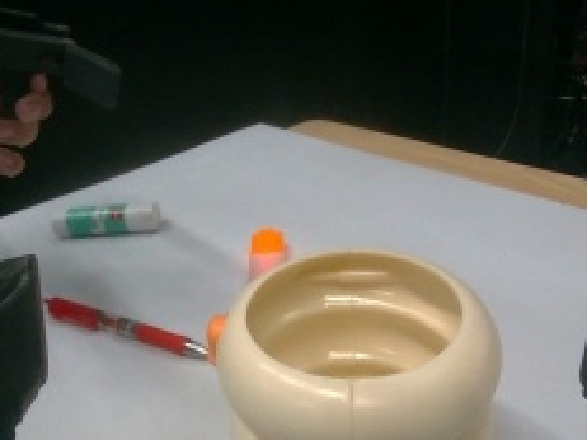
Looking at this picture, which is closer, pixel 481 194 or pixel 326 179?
pixel 481 194

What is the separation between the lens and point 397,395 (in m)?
0.165

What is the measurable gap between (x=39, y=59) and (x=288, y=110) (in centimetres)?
117.9

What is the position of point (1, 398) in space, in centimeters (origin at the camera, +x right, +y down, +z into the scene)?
(-3.9, 2.4, 7.0)

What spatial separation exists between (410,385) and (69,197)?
50.6 cm

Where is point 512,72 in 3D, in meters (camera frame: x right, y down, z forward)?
(0.579, -0.391, 1.534)

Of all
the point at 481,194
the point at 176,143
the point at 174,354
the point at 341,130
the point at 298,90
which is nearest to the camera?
the point at 174,354

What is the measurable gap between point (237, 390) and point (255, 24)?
126.2 cm

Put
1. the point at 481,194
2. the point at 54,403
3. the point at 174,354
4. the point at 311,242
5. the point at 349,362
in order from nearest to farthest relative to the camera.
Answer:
the point at 349,362 → the point at 54,403 → the point at 174,354 → the point at 311,242 → the point at 481,194

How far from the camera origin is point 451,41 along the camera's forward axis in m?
1.586

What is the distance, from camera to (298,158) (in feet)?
1.983

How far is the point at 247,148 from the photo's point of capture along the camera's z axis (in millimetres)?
654

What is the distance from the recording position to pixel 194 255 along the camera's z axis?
44.5 cm

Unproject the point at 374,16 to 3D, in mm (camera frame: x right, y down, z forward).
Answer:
(220, -561, 1572)

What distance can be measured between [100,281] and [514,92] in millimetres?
1408

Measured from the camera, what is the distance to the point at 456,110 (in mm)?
1649

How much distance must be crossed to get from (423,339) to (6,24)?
0.949 feet

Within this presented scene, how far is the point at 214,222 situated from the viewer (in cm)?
49.4

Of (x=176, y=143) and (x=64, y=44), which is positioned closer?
(x=64, y=44)

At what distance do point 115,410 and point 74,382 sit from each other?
41 mm

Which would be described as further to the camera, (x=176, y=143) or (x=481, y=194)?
(x=176, y=143)

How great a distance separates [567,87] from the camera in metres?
1.778

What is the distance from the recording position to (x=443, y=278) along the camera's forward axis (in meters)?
0.214
